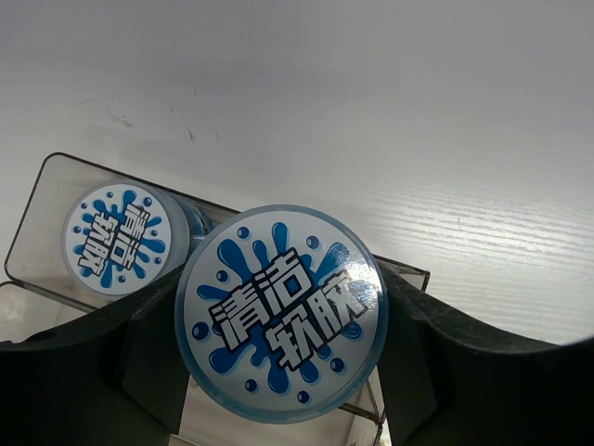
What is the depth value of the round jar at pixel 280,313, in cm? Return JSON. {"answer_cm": 10.7}
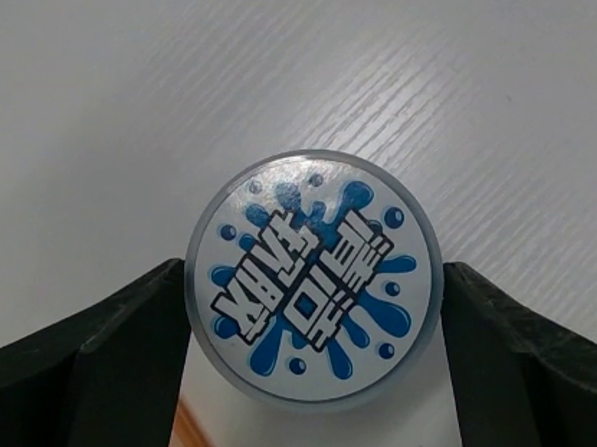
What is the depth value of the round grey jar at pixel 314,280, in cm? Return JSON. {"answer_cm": 13.4}
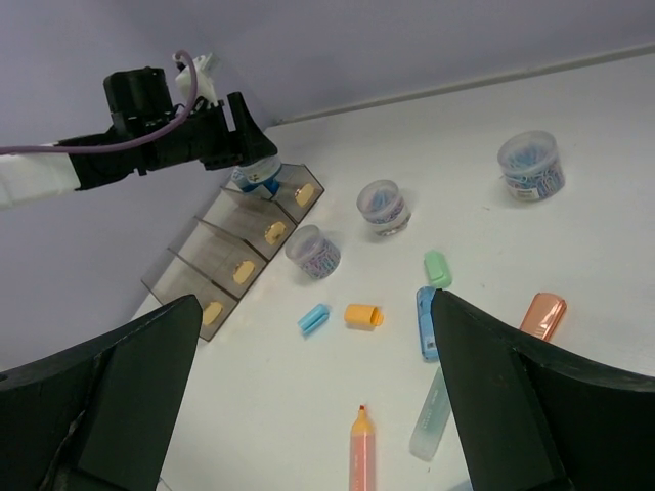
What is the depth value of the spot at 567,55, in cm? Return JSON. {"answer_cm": 56.7}
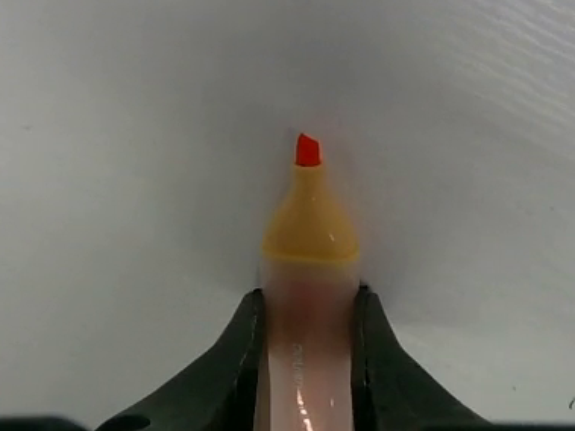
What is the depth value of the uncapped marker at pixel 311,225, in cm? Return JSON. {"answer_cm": 13.8}
